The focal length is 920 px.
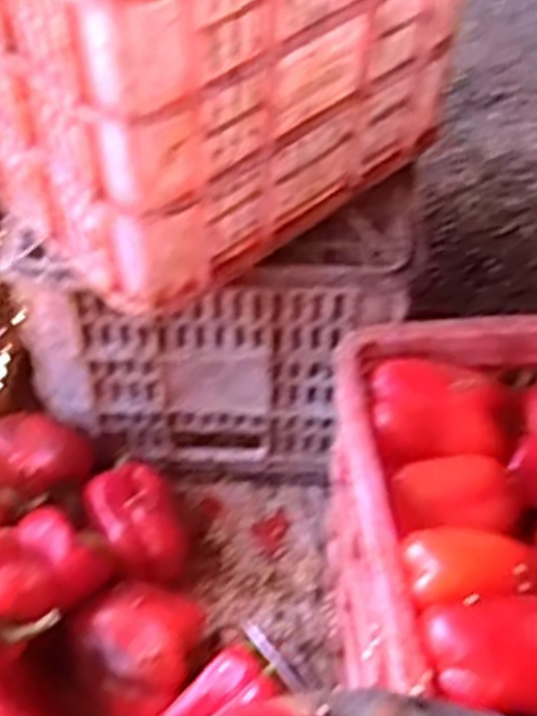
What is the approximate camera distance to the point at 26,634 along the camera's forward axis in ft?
2.244

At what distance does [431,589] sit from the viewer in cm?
54.8

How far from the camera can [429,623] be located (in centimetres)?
53.3

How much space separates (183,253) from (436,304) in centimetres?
51.3

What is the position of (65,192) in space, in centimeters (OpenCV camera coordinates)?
(-14.6, -11.9, 65.1)

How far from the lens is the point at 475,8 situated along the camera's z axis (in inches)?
62.91

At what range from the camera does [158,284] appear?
0.673 meters

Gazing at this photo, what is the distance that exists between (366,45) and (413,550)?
1.171ft

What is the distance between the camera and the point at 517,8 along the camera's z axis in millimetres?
1573

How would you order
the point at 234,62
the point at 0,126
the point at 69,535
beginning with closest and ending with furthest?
the point at 234,62 → the point at 0,126 → the point at 69,535

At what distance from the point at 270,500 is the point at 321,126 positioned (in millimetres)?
405

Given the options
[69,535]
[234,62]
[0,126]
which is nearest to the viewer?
[234,62]

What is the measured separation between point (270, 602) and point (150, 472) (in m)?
0.167

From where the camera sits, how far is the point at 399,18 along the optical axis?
2.202ft

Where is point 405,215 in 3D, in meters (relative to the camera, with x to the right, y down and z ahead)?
(0.113, -0.119, 0.779)

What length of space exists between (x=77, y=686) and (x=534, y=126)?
1.019 m

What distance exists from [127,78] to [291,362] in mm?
341

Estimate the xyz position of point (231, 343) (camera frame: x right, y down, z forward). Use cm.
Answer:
(-3.3, -1.2, 79.0)

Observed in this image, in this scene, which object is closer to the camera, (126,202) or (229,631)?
(126,202)

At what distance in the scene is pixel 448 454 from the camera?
0.641m

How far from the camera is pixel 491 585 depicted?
1.815 ft

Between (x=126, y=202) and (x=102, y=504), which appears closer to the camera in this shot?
(x=126, y=202)
